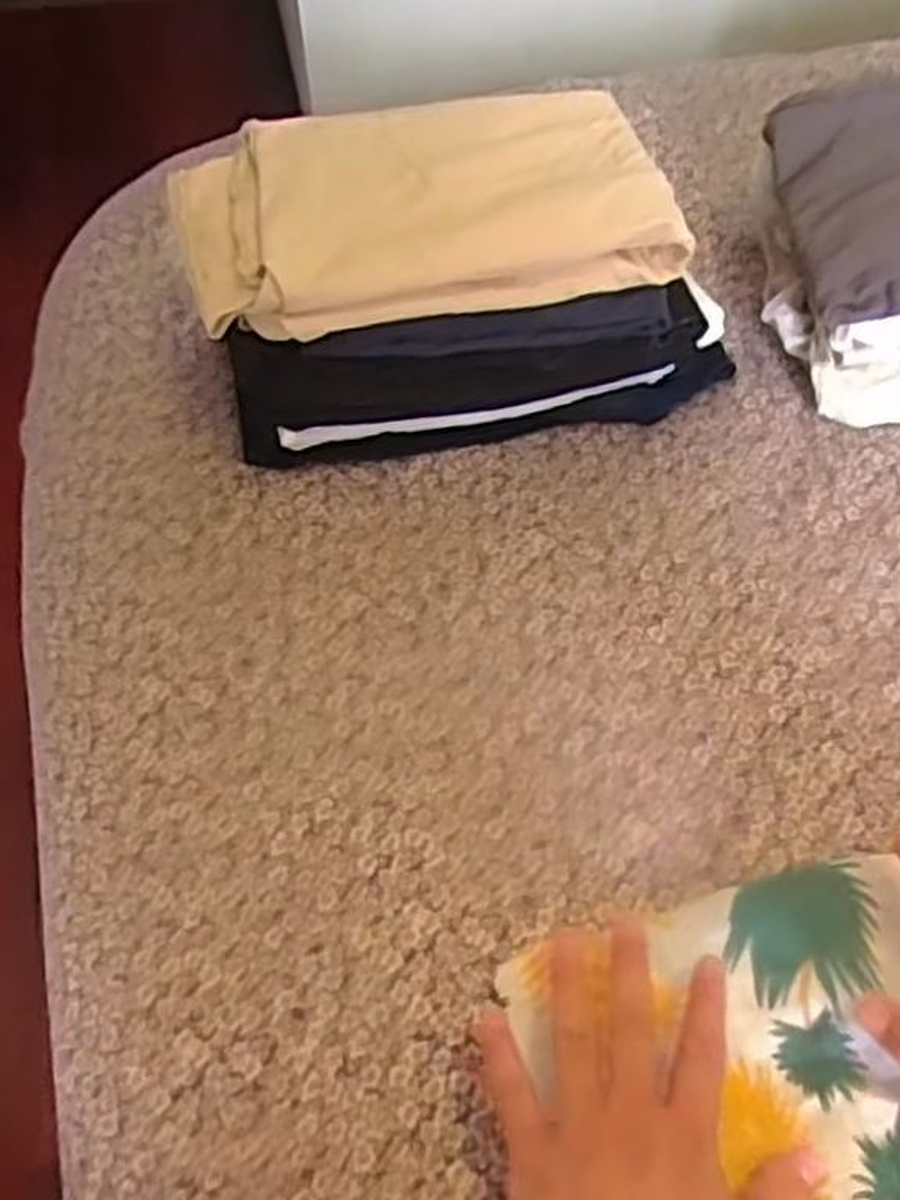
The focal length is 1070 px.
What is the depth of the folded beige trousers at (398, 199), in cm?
62.5
